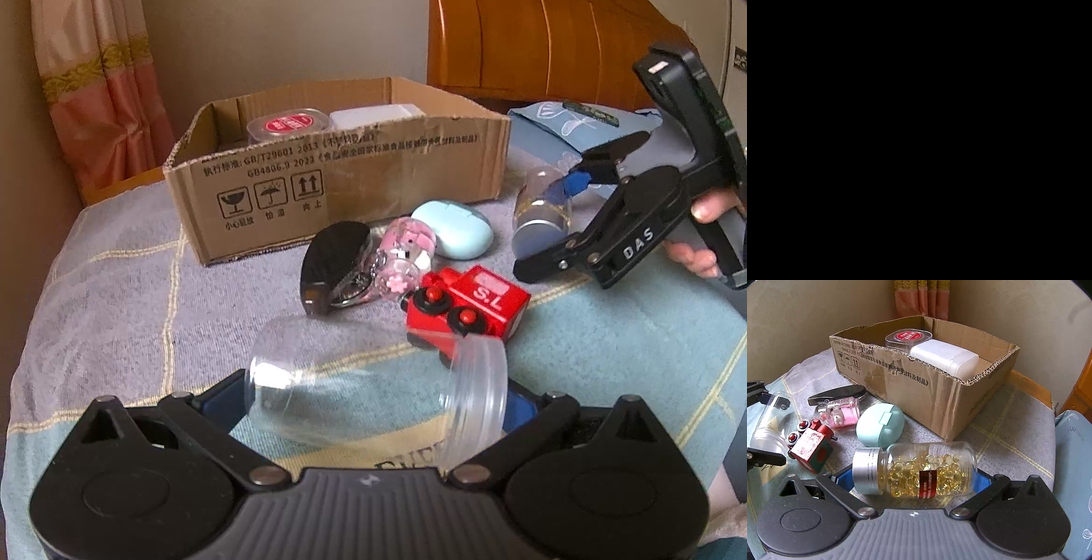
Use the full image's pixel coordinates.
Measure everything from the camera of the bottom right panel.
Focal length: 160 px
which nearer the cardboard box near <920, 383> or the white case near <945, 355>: the cardboard box
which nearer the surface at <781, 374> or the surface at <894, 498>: the surface at <894, 498>
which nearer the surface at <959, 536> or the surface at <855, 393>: the surface at <959, 536>
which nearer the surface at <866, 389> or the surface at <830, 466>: the surface at <830, 466>
